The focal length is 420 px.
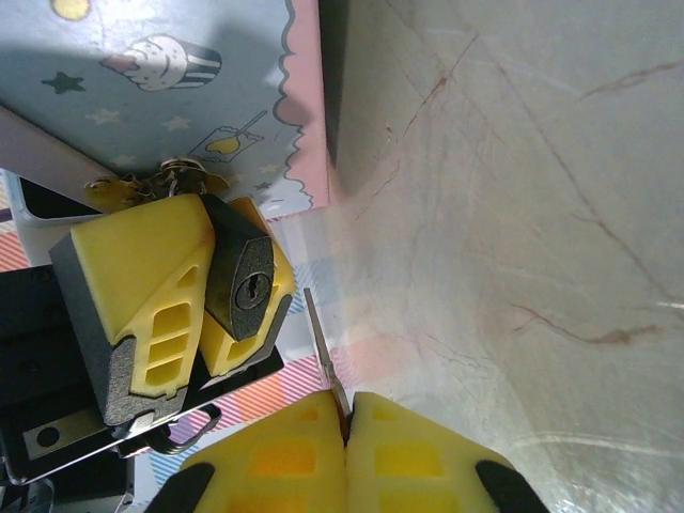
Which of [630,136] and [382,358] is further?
[382,358]

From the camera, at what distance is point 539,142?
0.059 m

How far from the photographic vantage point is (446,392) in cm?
12.5

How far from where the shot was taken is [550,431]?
0.076 metres

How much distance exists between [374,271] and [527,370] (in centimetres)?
9.9

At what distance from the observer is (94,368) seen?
4.43 inches

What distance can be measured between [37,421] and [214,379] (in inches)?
2.16

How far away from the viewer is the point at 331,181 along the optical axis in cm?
20.9

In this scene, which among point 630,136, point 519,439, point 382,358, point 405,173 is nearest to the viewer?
point 630,136

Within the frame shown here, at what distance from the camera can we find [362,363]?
26.2 cm

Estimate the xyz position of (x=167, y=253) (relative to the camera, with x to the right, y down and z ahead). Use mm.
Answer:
(-41, -1, 101)

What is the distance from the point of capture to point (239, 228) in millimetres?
102

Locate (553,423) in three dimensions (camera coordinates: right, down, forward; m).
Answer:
(0.038, 0.030, 0.074)

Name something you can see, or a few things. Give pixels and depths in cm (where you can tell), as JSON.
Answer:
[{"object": "key", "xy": [324, 348]}, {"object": "padlock", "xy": [248, 288], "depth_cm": 10.9}]

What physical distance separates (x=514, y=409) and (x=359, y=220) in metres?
0.102

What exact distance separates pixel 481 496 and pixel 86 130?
3.88 inches

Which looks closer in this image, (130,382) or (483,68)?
(483,68)

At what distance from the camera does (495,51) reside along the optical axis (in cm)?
6.3
